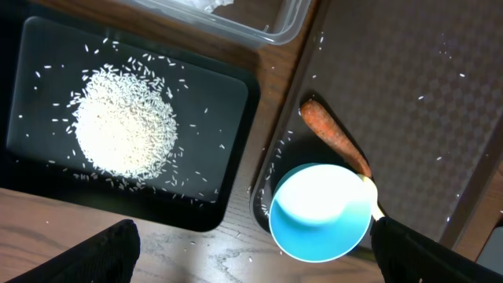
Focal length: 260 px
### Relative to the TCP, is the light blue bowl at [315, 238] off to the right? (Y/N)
Y

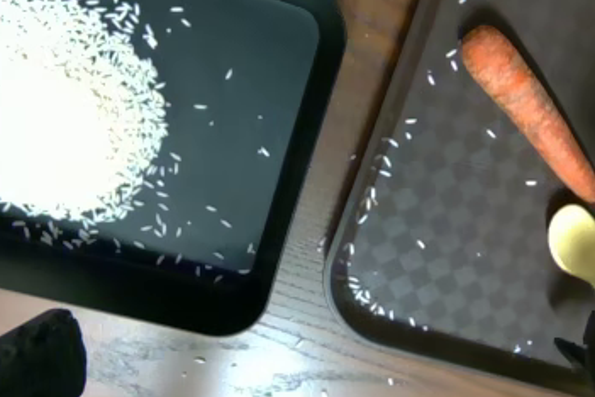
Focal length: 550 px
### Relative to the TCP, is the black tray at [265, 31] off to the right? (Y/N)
N

